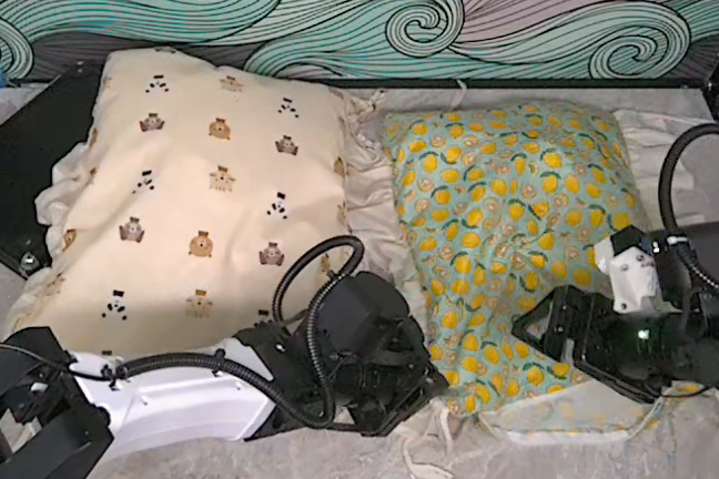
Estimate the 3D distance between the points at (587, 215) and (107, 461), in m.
0.68
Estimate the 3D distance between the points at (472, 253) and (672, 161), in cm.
30.5
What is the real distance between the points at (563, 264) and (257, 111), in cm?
41.7
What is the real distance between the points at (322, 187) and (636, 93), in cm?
56.3
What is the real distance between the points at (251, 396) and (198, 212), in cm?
36.7
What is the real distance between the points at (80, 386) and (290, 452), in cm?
44.8
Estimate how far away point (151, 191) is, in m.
0.91
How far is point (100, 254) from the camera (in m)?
0.89
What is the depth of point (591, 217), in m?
0.98
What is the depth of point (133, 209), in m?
0.91
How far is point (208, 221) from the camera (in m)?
0.93
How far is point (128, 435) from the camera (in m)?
0.49
